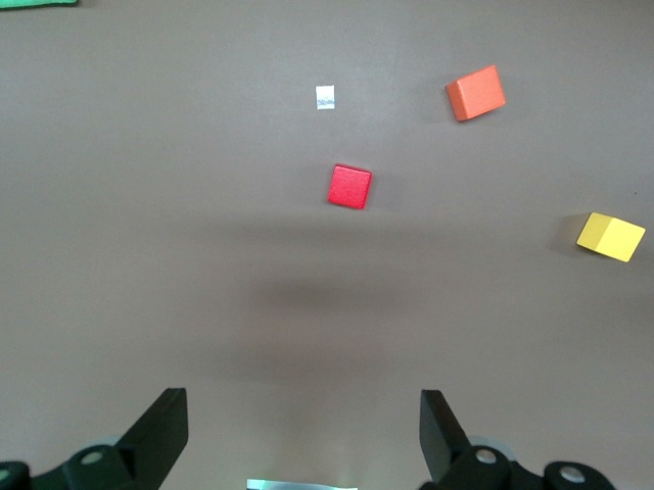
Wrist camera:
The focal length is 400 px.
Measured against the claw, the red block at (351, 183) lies right.
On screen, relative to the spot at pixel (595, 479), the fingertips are higher.
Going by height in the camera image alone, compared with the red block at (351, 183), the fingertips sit lower.
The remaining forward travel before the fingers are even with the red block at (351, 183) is 0.369 m.
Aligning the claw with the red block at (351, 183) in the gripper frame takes 0.037 m right and 0.117 m up.
